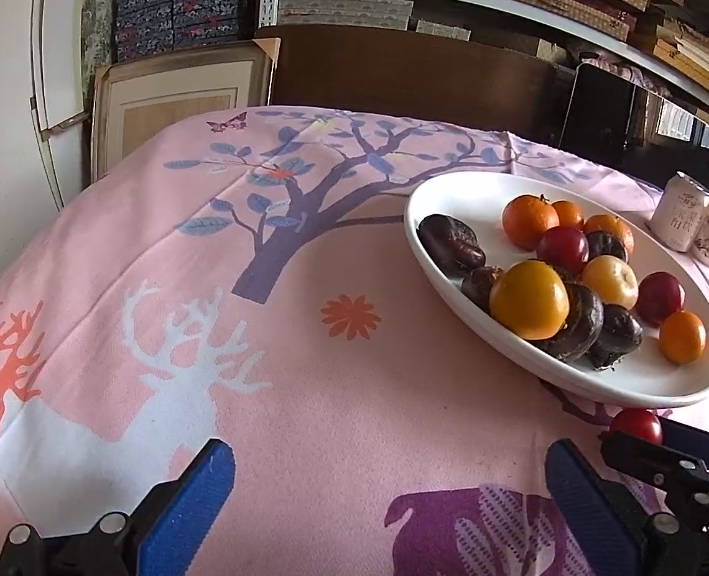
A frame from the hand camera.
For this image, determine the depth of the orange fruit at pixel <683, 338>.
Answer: ~17.5 centimeters
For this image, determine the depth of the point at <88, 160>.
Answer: ~108.6 centimeters
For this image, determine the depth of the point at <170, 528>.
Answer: ~6.7 centimeters
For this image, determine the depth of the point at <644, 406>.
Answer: ~13.3 centimeters
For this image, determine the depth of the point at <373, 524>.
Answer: ~12.6 centimeters
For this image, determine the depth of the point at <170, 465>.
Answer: ~13.6 centimeters
